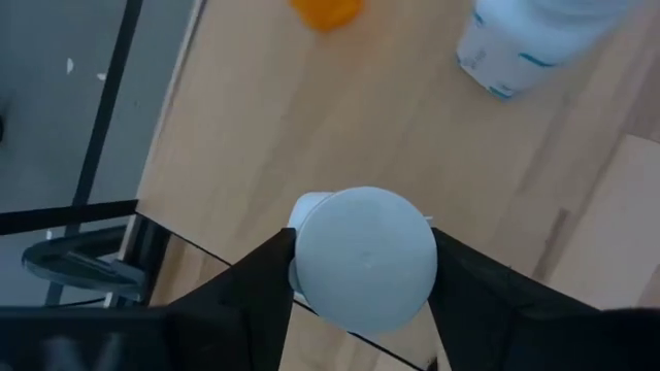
Depth-wise, which is further back, the white medicine bottle at column 360, row 257 or pixel column 580, row 224?

pixel column 580, row 224

Depth-wise, which is further back, the white cap at column 305, row 257 or pixel column 505, row 304?

the white cap at column 305, row 257

Depth-wise, which is further back, pixel column 403, row 160 or pixel column 66, row 59?

pixel column 66, row 59

Depth-wise, which is further back, pixel column 480, row 263 or pixel column 299, row 310?

pixel column 299, row 310

What is the true 3D distance from the white cap at column 305, row 257 to the white medicine bottle at column 360, row 257?

around 0.015 meters

